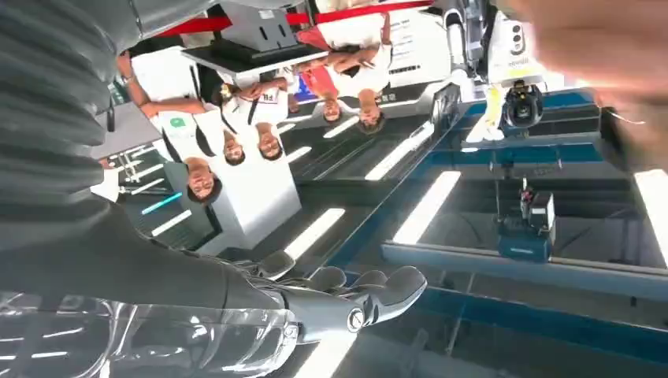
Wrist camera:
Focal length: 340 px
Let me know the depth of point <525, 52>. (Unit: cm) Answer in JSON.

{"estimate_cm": 175}

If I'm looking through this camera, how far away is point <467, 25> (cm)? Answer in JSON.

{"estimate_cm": 189}

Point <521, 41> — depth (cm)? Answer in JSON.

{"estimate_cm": 173}

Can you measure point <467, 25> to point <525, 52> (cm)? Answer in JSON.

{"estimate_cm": 35}

